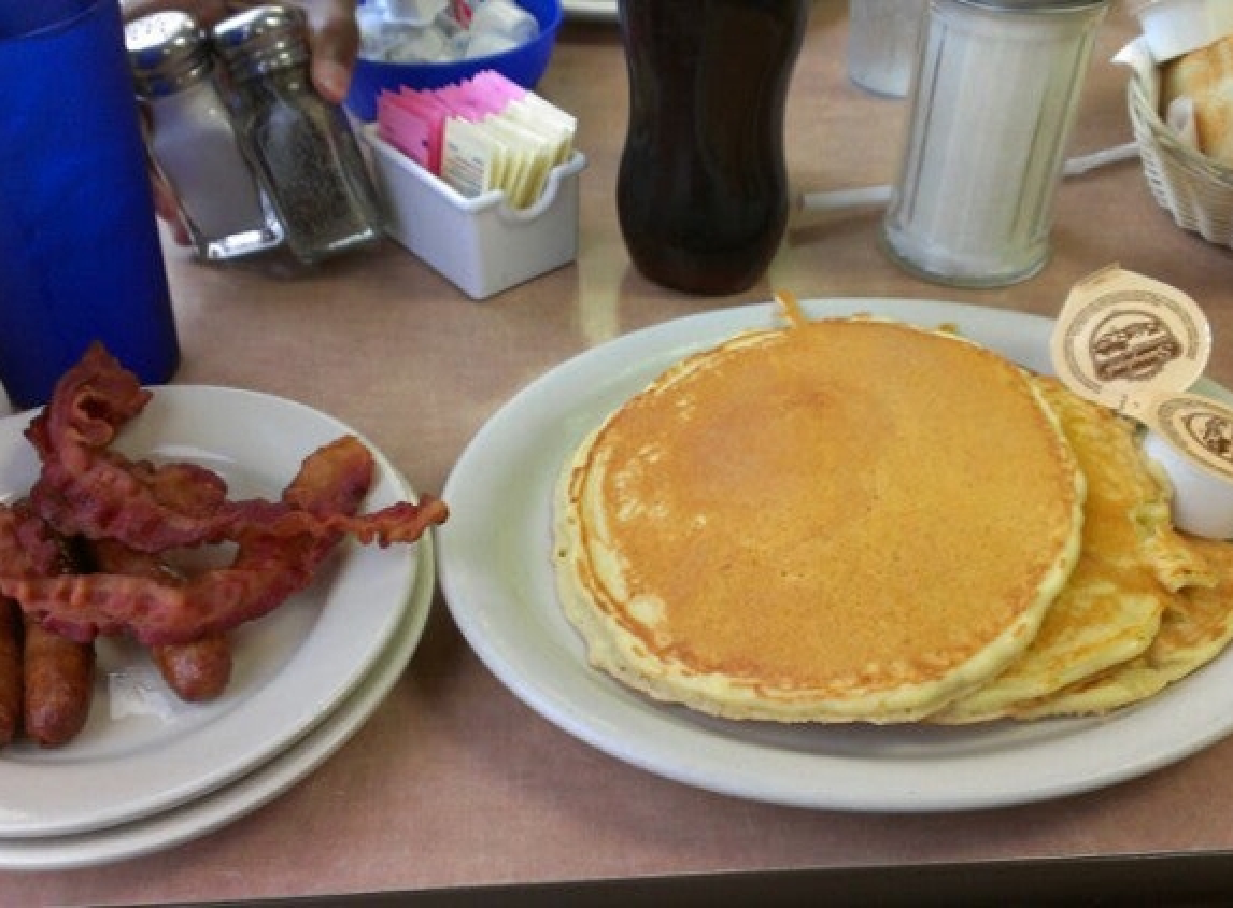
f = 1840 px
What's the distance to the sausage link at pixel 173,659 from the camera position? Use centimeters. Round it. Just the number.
57
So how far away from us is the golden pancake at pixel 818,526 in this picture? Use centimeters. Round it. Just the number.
58
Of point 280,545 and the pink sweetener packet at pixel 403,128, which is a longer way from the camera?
pink sweetener packet at pixel 403,128
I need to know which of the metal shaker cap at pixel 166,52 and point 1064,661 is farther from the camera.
metal shaker cap at pixel 166,52
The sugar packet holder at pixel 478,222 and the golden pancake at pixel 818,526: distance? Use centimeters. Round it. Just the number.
22
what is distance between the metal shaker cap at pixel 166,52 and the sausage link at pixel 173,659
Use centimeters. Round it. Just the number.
25
